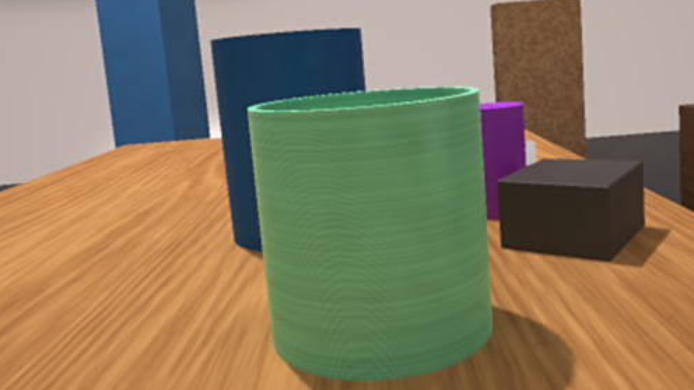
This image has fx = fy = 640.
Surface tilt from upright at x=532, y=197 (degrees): 0°
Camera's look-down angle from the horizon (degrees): 12°
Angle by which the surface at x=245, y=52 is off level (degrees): 90°
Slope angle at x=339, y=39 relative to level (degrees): 90°
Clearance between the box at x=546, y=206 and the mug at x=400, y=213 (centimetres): 3.2 centimeters
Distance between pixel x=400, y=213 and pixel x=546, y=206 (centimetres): 13.8 centimeters
